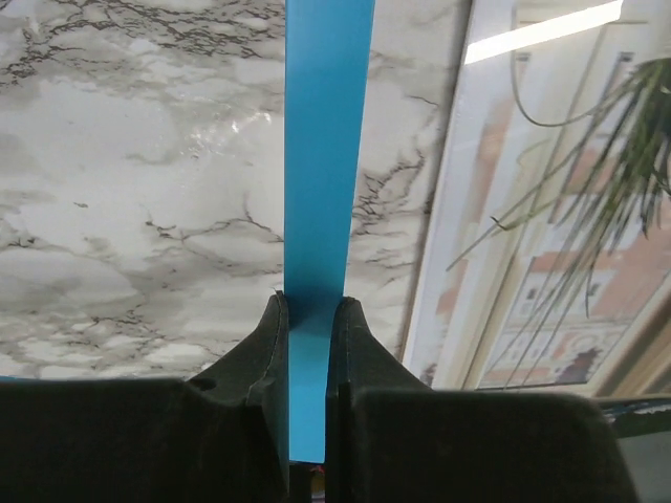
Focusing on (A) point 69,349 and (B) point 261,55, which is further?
(A) point 69,349

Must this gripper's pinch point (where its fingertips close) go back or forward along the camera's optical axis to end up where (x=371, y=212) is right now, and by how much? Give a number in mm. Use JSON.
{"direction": "forward", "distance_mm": 74}

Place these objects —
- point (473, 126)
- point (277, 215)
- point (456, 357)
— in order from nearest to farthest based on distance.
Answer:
1. point (473, 126)
2. point (277, 215)
3. point (456, 357)

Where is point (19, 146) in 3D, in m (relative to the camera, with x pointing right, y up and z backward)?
(-0.146, 0.051, -0.186)

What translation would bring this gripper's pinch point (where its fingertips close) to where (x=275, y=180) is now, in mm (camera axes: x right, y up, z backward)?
(-25, 57, -57)

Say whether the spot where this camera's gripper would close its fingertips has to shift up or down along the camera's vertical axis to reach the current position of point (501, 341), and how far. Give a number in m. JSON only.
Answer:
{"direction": "down", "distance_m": 0.044}

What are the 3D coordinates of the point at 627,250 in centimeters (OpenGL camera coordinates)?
(17.8, 0.3, -25.0)

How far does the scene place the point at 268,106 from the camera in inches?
7.18

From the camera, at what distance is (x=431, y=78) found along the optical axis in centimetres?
17.8

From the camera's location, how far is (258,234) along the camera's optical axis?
0.747 ft

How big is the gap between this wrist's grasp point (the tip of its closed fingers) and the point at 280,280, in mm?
106

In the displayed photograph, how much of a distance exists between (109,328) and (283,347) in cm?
22.2

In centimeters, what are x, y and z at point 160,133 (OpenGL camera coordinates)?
(-8.1, 5.6, -18.7)

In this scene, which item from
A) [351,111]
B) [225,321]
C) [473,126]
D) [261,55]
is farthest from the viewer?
[225,321]

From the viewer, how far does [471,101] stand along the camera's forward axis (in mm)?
184

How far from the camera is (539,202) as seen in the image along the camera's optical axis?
222 mm

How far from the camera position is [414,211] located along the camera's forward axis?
0.736ft

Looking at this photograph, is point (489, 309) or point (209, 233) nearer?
point (209, 233)

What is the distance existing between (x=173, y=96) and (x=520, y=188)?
0.573 ft

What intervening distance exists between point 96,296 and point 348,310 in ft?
0.647

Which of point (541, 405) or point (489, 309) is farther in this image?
point (489, 309)

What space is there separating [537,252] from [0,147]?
285 millimetres

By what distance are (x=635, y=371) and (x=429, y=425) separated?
40.6cm

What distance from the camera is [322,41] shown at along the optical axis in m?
0.088

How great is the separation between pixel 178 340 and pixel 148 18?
0.650 feet

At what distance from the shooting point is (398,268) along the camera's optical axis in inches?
9.91

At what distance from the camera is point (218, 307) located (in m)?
0.263
